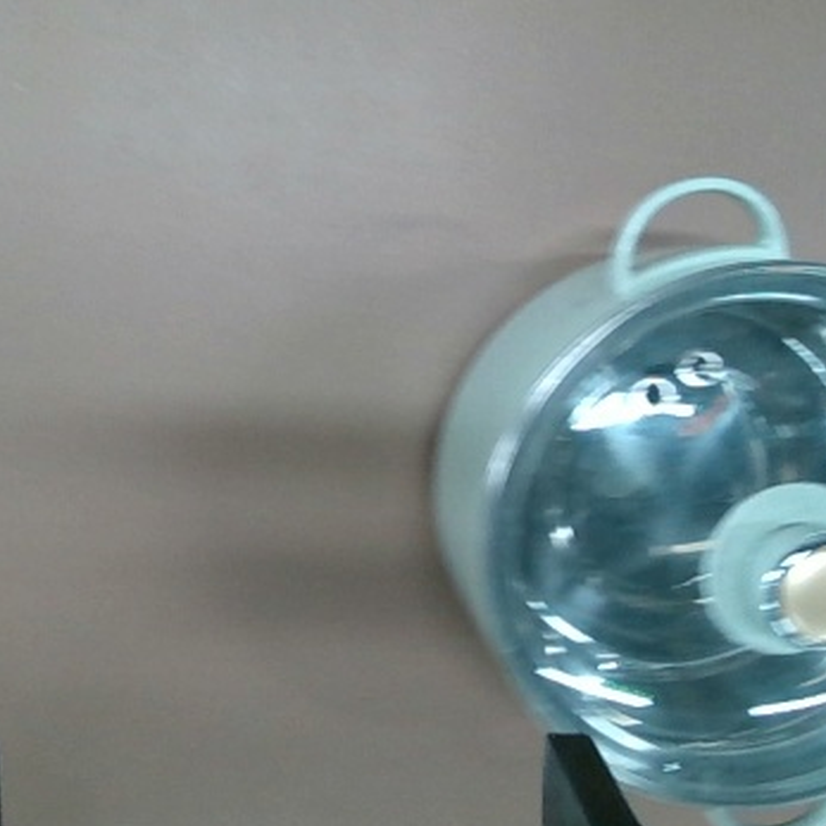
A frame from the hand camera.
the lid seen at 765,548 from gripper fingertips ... 0.248 m
